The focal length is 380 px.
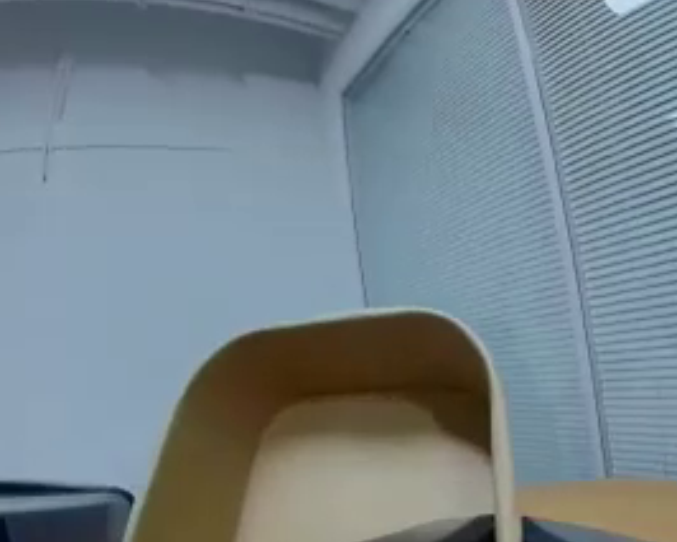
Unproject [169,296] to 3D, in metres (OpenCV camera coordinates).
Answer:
(-0.660, 0.086, 1.592)

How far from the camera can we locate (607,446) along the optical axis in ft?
2.015

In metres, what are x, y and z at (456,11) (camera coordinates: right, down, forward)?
(0.288, -0.801, 1.056)

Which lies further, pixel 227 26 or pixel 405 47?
pixel 227 26

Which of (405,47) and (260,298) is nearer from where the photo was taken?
(405,47)

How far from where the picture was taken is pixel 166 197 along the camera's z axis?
1.678 meters

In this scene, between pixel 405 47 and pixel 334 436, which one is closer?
pixel 334 436

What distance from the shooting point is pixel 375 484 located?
148 millimetres

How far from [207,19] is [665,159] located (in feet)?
7.029

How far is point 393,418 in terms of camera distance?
0.518 feet

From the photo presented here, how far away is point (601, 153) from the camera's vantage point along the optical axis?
2.064 feet

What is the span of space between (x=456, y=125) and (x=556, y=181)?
1.336 ft

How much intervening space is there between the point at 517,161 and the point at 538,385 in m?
0.553

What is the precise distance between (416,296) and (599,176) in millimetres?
745

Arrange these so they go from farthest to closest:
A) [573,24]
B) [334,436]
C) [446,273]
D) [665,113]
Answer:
[446,273]
[573,24]
[665,113]
[334,436]

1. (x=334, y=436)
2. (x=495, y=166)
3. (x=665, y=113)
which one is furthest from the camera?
(x=495, y=166)

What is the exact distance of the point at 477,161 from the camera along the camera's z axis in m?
0.978

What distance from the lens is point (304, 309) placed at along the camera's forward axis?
1737 millimetres

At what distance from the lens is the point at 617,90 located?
0.591 metres

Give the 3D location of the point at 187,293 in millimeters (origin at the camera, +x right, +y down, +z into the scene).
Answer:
(-596, 80, 1616)

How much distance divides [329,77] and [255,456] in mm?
1998

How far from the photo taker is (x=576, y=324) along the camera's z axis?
0.692 m

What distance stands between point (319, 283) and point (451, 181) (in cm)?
86.5
